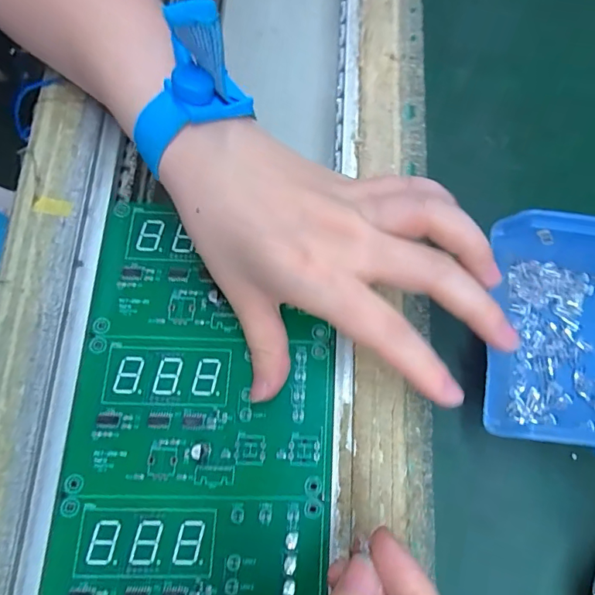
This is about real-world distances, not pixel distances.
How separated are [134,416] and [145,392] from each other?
13 millimetres

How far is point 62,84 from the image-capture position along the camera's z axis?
0.936 ft

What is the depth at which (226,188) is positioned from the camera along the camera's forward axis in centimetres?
19.8

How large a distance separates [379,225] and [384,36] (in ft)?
0.543

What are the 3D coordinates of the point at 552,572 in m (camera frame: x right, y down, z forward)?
(0.118, 0.127, 0.188)

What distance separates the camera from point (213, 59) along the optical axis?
194mm

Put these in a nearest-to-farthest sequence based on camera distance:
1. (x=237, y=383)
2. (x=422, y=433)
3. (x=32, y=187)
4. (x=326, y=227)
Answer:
1. (x=326, y=227)
2. (x=422, y=433)
3. (x=237, y=383)
4. (x=32, y=187)

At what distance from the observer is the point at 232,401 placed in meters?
0.234

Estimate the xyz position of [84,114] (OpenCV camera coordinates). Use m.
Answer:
(-0.117, -0.103, 0.283)

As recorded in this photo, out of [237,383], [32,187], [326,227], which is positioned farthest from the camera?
[32,187]

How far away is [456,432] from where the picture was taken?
21.1 cm

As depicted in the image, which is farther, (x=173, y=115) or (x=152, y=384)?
(x=152, y=384)

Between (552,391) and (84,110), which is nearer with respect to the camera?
(552,391)

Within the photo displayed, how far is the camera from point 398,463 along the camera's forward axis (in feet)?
0.682

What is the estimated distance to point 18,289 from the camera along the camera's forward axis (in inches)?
9.82

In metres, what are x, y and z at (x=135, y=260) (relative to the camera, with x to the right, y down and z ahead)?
(-0.085, -0.019, 0.261)

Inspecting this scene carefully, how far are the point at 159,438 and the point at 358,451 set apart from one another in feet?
0.322

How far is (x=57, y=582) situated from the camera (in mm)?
216

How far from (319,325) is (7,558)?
0.172 m

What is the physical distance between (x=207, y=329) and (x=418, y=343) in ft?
0.387

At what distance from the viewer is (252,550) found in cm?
21.2

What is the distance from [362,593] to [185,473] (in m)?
0.110
